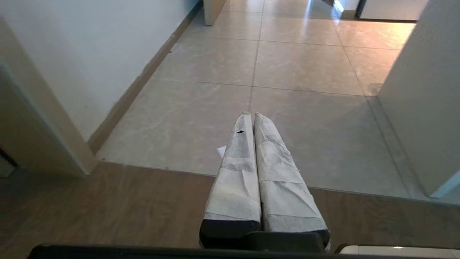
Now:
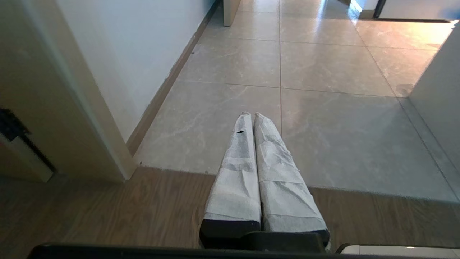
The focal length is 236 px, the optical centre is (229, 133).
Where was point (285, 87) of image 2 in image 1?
[256, 86]
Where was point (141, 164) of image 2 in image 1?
[104, 160]
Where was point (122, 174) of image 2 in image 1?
[82, 170]
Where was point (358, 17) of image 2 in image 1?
[339, 17]
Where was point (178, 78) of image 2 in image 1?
[152, 76]
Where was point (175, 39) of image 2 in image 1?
[149, 38]
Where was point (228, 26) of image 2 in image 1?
[210, 25]
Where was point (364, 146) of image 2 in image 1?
[326, 144]
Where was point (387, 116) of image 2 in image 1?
[353, 115]
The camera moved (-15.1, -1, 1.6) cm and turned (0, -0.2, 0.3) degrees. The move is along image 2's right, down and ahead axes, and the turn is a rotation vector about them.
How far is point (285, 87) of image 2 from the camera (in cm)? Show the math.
In image 1: (256, 86)
Lens distortion: small
With the camera's turn undone = (256, 86) rotated by (0, 0.2, -0.3) degrees = (257, 86)
Parallax in x = 257 - 285 = -28 px
Pixels from centre = 257 - 229 = 28 px
Depth = (focal length × move right - pixels from centre × move ahead) / parallax = (236 × (-15.1) - 28 × 1.6) / (-28) = (-3563.6 - 44.8) / (-28) = -3608.4 / (-28) = 128.9 cm
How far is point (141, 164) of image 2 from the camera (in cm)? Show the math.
In image 1: (104, 160)
Lens distortion: small
With the camera's turn undone = (104, 160) rotated by (0, 0.2, -0.3) degrees = (105, 161)
Parallax in x = 105 - 141 = -36 px
Pixels from centre = 105 - 229 = -124 px
Depth = (focal length × move right - pixels from centre × move ahead) / parallax = (236 × (-15.1) - (-124) × 1.6) / (-36) = (-3563.6 - (-198.4)) / (-36) = -3365.2 / (-36) = 93.5 cm
